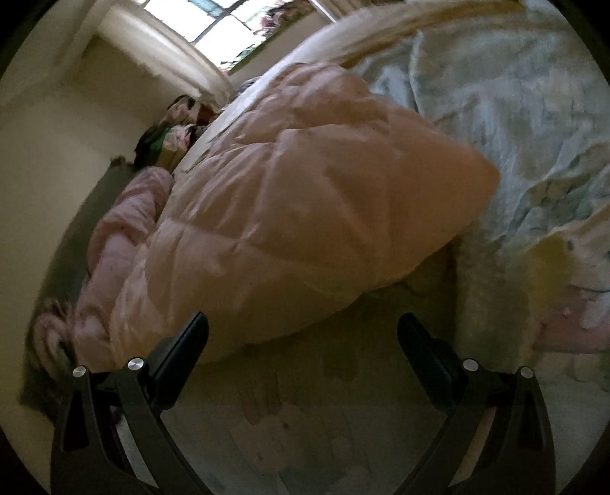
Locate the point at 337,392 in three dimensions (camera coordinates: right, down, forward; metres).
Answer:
(0.020, 0.088, 0.124)

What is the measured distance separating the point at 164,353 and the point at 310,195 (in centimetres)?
9.0

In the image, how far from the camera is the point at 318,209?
0.324ft

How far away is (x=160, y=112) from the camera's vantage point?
2.033 m

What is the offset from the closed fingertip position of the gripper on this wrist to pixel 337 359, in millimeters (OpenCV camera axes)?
(20, 32, 6)

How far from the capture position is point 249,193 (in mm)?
122

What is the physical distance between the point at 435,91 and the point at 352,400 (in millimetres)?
262

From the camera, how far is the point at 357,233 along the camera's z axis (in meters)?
0.095

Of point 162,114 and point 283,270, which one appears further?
point 162,114

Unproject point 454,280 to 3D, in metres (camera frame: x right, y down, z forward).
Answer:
(0.082, 0.017, 0.108)

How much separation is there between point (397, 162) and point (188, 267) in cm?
13.1

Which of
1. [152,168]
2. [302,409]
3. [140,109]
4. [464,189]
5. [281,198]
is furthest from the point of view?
[140,109]

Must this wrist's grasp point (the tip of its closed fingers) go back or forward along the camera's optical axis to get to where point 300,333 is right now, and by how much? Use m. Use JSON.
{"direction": "forward", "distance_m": 0.033}

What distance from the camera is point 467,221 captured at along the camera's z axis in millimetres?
86

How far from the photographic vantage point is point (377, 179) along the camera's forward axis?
0.301ft

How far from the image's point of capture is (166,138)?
1532 millimetres

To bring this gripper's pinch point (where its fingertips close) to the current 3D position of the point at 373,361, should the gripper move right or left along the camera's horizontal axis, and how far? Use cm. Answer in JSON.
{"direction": "right", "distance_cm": 3.9}

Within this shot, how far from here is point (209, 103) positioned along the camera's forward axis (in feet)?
6.270

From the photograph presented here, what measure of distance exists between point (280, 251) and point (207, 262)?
4.9 centimetres

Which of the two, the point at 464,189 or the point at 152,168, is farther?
the point at 152,168

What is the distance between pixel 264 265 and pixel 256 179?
4.7 centimetres

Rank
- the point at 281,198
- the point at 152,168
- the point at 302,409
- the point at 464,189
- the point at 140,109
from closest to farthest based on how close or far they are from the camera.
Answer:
the point at 464,189, the point at 281,198, the point at 302,409, the point at 152,168, the point at 140,109

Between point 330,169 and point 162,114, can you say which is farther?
point 162,114

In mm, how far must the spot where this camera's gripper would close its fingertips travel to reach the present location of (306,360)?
44

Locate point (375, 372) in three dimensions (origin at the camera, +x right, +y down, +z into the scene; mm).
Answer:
(40, 70, 116)

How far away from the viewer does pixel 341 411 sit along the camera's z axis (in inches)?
4.55

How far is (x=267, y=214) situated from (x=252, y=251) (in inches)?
0.78
